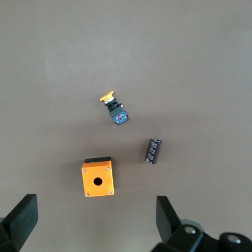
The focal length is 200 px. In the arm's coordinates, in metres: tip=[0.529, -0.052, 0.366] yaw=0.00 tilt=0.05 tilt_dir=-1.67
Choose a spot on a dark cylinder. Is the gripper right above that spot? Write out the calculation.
Dark cylinder: at (154, 151)
Going straight down, the gripper lands at: (107, 126)
Offset right in the picture ≈ 0.119 m
Offset up in the picture ≈ -0.062 m
Picture right, in the arm's axes = (cos(yaw), sin(yaw)) = (cos(0.00), sin(0.00)) = (1.000, 0.000)
Picture up, in the arm's axes = (-sin(yaw), cos(yaw)) = (0.000, 1.000)
Move = offset right × picture right + offset up × picture up = 0.119 × (1.000, 0.000) + (-0.062) × (0.000, 1.000) = (0.119, -0.062) m
New position = tip + move = (0.529, -0.052) + (0.119, -0.062) = (0.648, -0.114) m
Distance to move = √(0.119² + (-0.062)²) = 0.134 m
Lined up (within 0.02 m)? 0.134 ≥ 0.02, so no
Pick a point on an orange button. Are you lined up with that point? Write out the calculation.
Orange button: at (114, 107)
Going straight down, the gripper lands at: (107, 126)
Offset right in the picture ≈ 0.019 m
Offset up in the picture ≈ 0.050 m
Picture right, in the arm's axes = (cos(yaw), sin(yaw)) = (cos(0.00), sin(0.00)) = (1.000, 0.000)
Picture up, in the arm's axes = (-sin(yaw), cos(yaw)) = (0.000, 1.000)
Move = offset right × picture right + offset up × picture up = 0.019 × (1.000, 0.000) + 0.050 × (0.000, 1.000) = (0.019, 0.050) m
New position = tip + move = (0.529, -0.052) + (0.019, 0.050) = (0.548, -0.002) m
Distance to move = √(0.019² + 0.050²) = 0.053 m
Lined up (within 0.02 m)? 0.053 ≥ 0.02, so no
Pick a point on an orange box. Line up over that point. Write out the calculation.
Orange box: at (98, 177)
Going straight down, the gripper lands at: (107, 126)
Offset right in the picture ≈ -0.022 m
Offset up in the picture ≈ -0.114 m
Picture right, in the arm's axes = (cos(yaw), sin(yaw)) = (cos(0.00), sin(0.00)) = (1.000, 0.000)
Picture up, in the arm's axes = (-sin(yaw), cos(yaw)) = (0.000, 1.000)
Move = offset right × picture right + offset up × picture up = -0.022 × (1.000, 0.000) + (-0.114) × (0.000, 1.000) = (-0.022, -0.114) m
New position = tip + move = (0.529, -0.052) + (-0.022, -0.114) = (0.507, -0.166) m
Distance to move = √((-0.022)² + (-0.114)²) = 0.116 m
Lined up before moving (within 0.02 m)? 0.116 ≥ 0.02, so no
